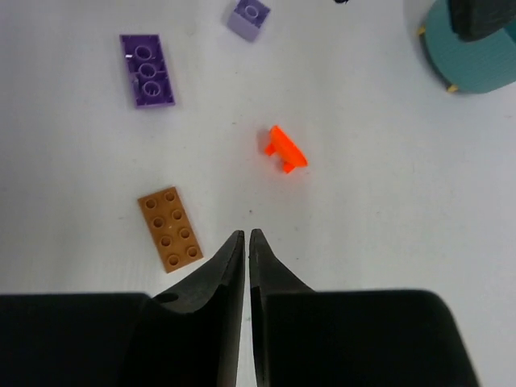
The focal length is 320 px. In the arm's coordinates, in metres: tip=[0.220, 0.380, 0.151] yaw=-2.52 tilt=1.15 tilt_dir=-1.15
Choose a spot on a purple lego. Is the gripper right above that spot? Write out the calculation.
Purple lego: pixel (142, 48)
Where the gripper would land: (194, 252)
Error right in the picture ~ -0.053 m
Error up in the picture ~ 0.163 m
Picture right, in the arm's axes = (cos(yaw), sin(yaw)) = (cos(-2.52), sin(-2.52)) = (-0.813, -0.582)
Picture up, in the arm's axes = (-sin(yaw), cos(yaw)) = (0.582, -0.813)
Move = error right * picture right + error up * picture up = -0.053 * (-0.813, -0.582) + 0.163 * (0.582, -0.813) = (0.138, -0.102) m
Goal = tip + move = (0.220, 0.380) + (0.138, -0.102) = (0.358, 0.278) m
Distance to move = sqrt(0.138**2 + (-0.102)**2) = 0.172 m
Lined up (within 0.02 m)? 0.172 >= 0.02, so no
